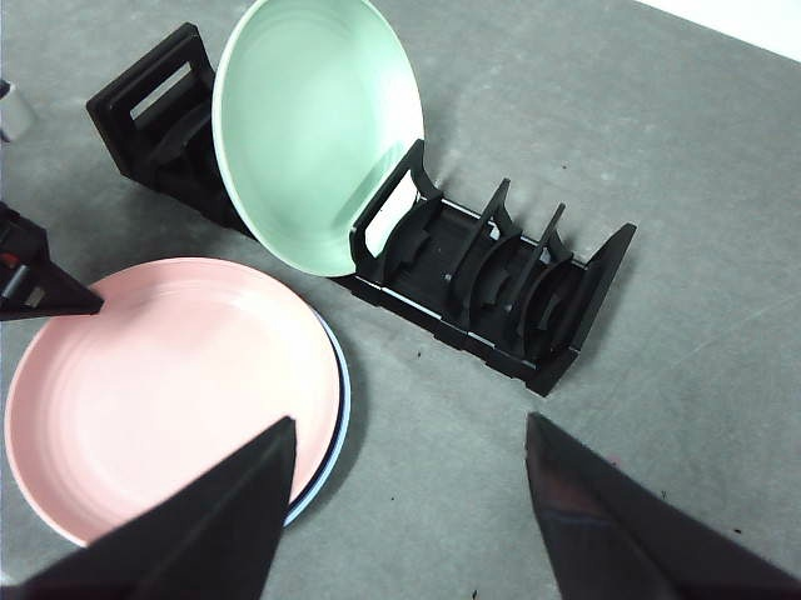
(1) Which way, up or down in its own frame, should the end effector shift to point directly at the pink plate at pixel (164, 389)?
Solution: In the gripper frame, pointing straight at the pink plate at pixel (164, 389) requires the gripper to move down.
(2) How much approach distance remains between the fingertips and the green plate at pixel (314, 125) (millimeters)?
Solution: 334 mm or so.
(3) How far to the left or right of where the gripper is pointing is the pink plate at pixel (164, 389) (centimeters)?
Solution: Maybe 17.4 cm to the left.
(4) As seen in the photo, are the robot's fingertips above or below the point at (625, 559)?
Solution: The robot's fingertips appear above the point at (625, 559) in the photo.
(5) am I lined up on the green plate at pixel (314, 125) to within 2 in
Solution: No.
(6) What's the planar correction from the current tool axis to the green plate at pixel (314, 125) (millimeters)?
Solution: Go 71 mm to the left and 40 mm up.
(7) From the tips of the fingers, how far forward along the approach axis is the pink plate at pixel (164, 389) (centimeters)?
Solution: Roughly 24.5 cm.
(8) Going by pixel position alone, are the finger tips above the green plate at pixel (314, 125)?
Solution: No.
